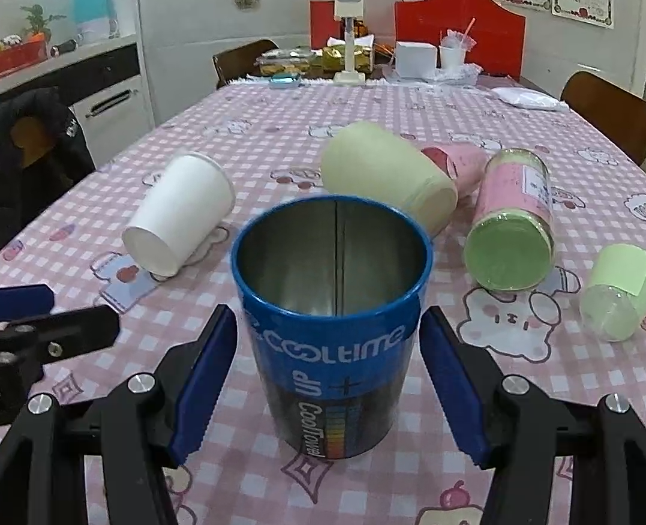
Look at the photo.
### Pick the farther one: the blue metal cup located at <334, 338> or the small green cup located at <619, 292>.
That's the small green cup.

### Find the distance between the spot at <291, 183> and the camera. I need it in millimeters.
It's roughly 388 mm from the lens.

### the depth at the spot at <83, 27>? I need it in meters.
It's 1.045 m away.

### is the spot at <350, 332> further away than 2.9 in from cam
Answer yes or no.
Yes

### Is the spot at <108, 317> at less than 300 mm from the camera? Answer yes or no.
Yes

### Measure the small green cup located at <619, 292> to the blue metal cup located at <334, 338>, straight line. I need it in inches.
Looks like 7.7 in.

